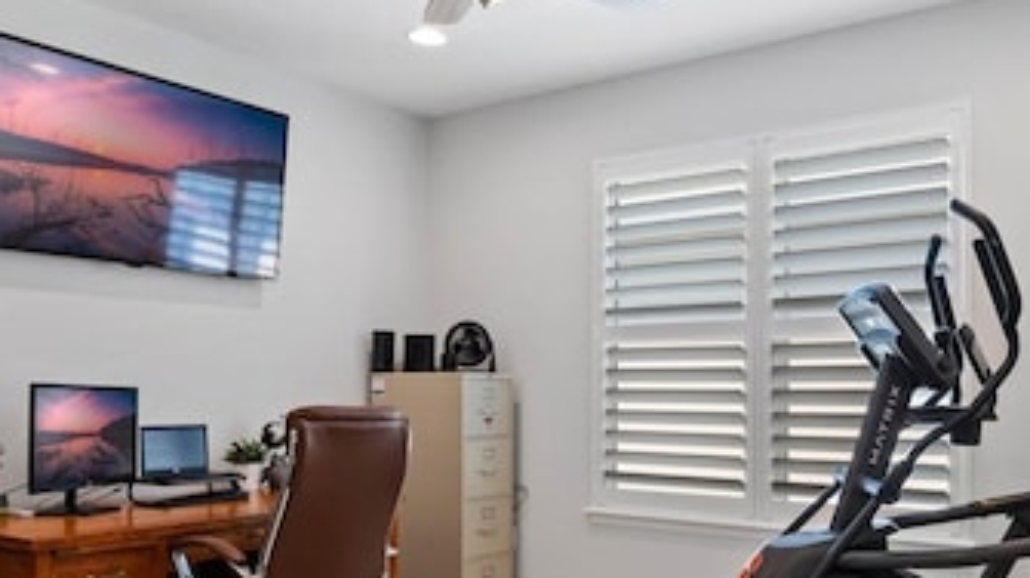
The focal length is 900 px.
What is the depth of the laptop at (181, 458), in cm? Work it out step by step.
Endpoints: (138, 455), (210, 455)
True size ≈ 29.8 cm
Size in the image = 210 - 138 = 72 px
Distance from the camera = focal length × true size / size in the image = 900 × 29.8 / 72 = 372.5 cm
